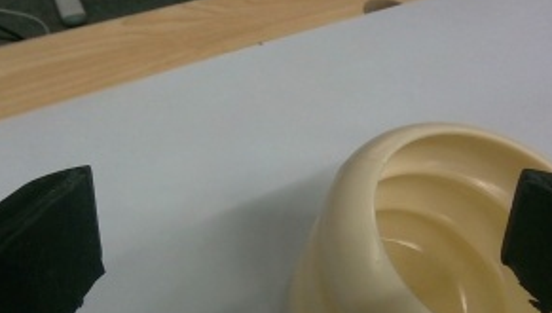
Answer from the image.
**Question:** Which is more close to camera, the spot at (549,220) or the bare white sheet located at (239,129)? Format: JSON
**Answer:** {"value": "spot at (549,220)"}

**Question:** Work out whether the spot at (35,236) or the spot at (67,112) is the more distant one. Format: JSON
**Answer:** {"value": "spot at (67,112)"}

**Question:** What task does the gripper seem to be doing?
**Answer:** Reaching to grasp a hollow container

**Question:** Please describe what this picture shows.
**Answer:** A gripper with two dark fingers is close to a cream-coloured hollow container on a pale surface, with a strip of light wood along the top.

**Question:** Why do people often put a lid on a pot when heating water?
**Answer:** A lid keeps the heat in, so the water boils sooner.

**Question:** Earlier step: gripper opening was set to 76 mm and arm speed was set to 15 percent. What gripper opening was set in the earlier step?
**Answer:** The gripper opening was set to 76 mm.

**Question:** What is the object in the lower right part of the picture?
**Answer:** It is a cream-coloured, hollow, rounded container that looks like a cup or pot with ridges inside.

